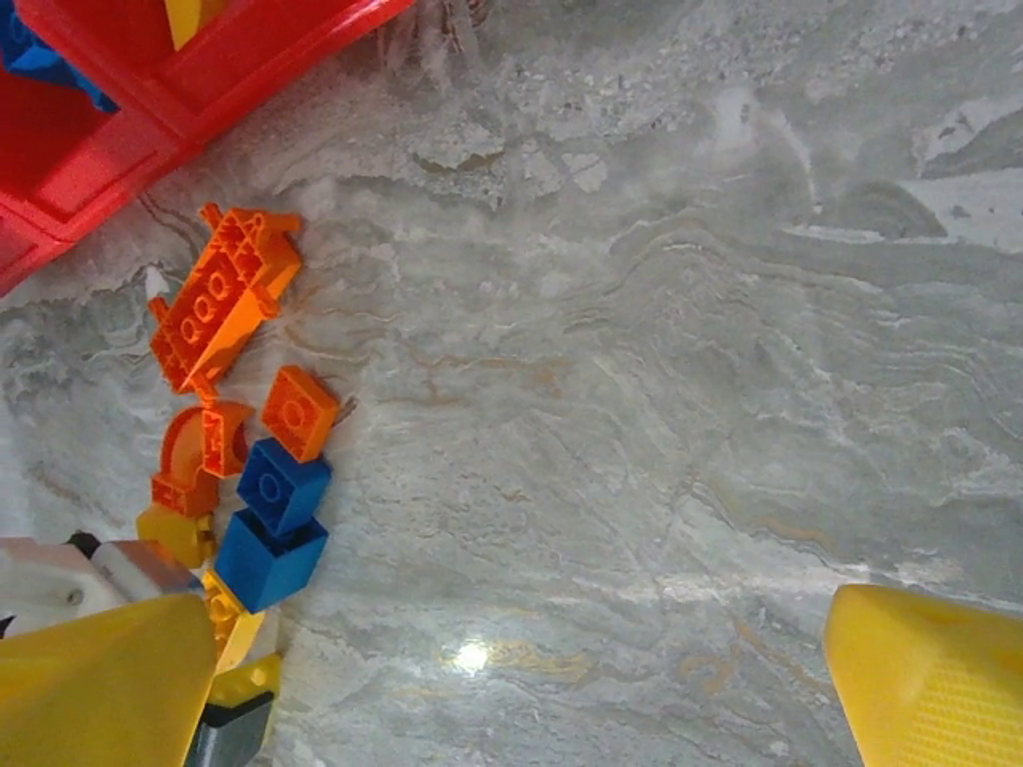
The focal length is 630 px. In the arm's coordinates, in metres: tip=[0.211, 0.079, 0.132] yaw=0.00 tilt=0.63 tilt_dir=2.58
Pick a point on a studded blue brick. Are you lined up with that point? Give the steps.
Studded blue brick: at (261, 566)
Spot straight below the gripper: (719, 453)
Offset right in the image ≈ -0.187 m
Offset up in the image ≈ -0.064 m
Image right, in the arm's axes = (cos(yaw), sin(yaw)) = (cos(0.00), sin(0.00)) = (1.000, 0.000)
Image up, in the arm's axes = (-sin(yaw), cos(yaw)) = (0.000, 1.000)
Move = offset right × image right + offset up × image up = -0.187 × (1.000, 0.000) + (-0.064) × (0.000, 1.000) = (-0.187, -0.064) m
Goal = tip + move = (0.211, 0.079) + (-0.187, -0.064) = (0.024, 0.015) m
Distance to move = √((-0.187)² + (-0.064)²) = 0.198 m
Lined up (within 0.02 m)? 0.198 ≥ 0.02, so no
